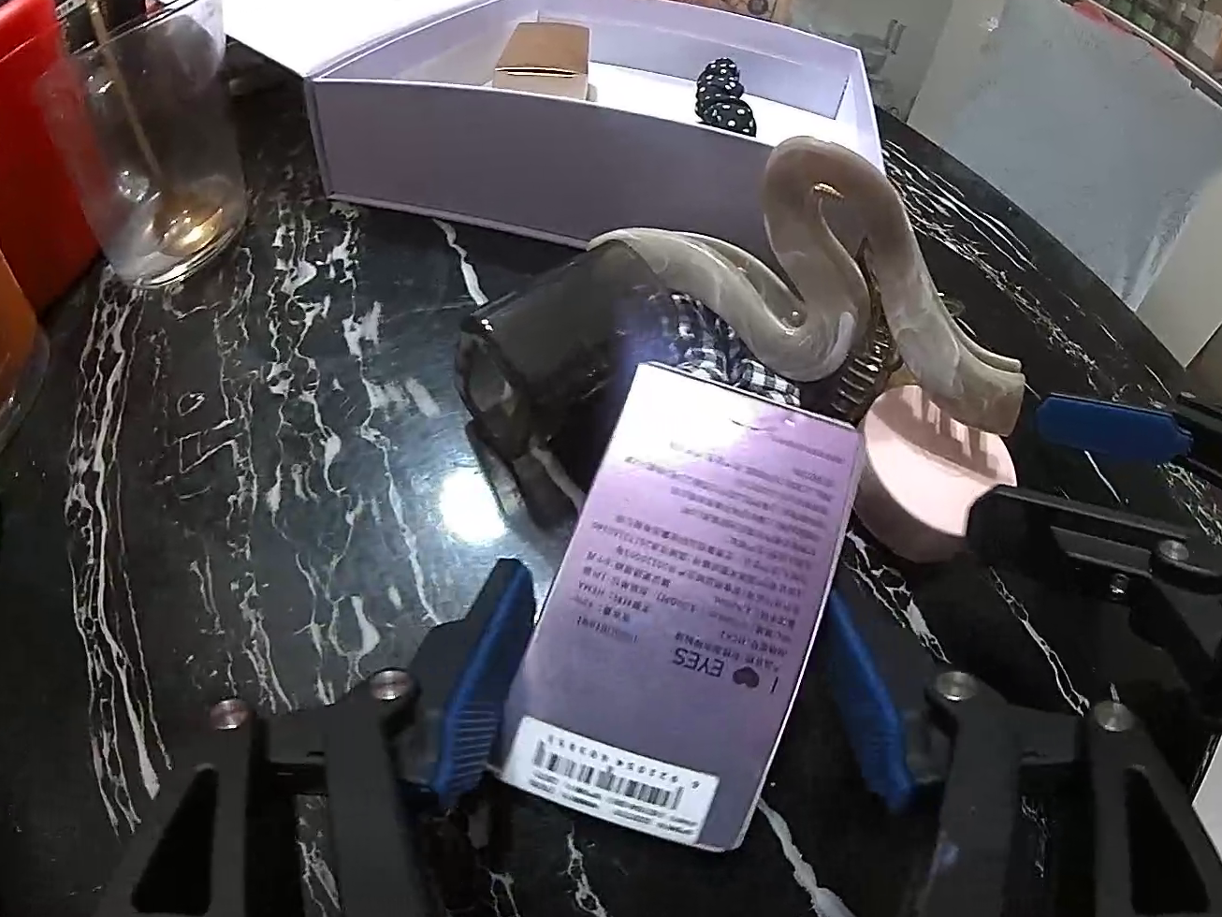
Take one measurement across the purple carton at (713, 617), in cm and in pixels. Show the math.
Actual size ≈ 4.9 cm
Opposite edges: (562, 564), (809, 651)
Size in the image = √((809 − 562)² + (651 − 564)²) = 262 px
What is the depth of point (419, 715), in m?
0.069
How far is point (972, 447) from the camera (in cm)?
14.4
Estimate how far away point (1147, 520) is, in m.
0.086
